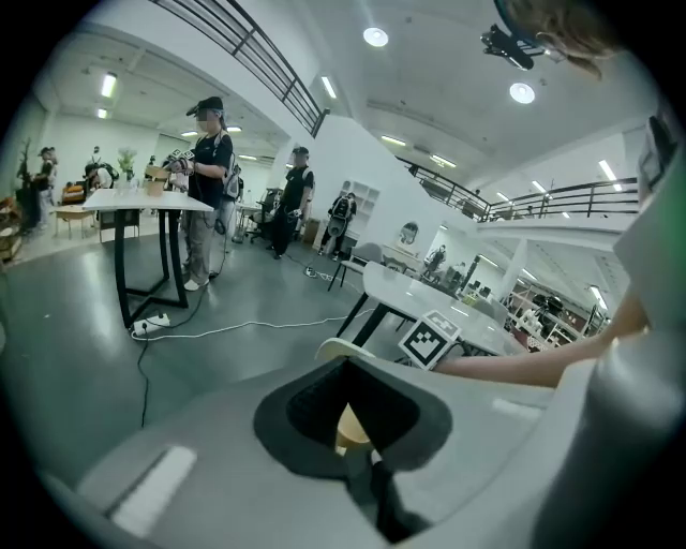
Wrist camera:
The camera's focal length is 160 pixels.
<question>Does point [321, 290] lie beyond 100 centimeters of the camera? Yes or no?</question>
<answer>yes</answer>
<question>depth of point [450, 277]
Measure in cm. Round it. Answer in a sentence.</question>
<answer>Seen from the camera, point [450, 277] lies at a depth of 547 centimeters.</answer>
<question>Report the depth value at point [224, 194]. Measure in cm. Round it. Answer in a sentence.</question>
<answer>In this image, the depth of point [224, 194] is roughly 109 centimeters.</answer>
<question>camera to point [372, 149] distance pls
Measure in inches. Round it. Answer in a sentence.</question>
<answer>Point [372, 149] sits 128 inches from the camera.</answer>
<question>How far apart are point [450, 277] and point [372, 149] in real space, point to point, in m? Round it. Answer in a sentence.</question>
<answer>In the real scene, point [450, 277] and point [372, 149] are separated by 5.00 meters, point to point.</answer>
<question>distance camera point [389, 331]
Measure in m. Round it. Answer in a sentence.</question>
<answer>The camera sees point [389, 331] at a depth of 1.83 meters.</answer>
